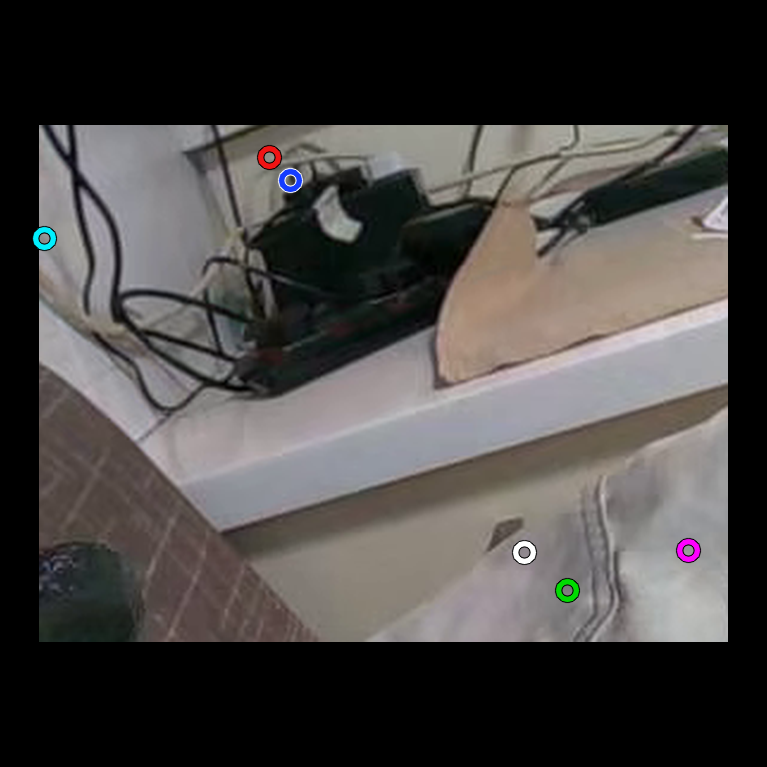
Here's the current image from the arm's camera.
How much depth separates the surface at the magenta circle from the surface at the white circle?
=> about 71 millimeters
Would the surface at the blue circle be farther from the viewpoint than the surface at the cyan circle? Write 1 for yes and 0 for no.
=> 1
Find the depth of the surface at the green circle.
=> about 296 millimeters
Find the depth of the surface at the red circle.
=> about 1009 millimeters
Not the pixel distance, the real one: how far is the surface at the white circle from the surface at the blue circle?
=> about 726 millimeters
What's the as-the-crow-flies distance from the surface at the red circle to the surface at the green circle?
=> about 789 millimeters
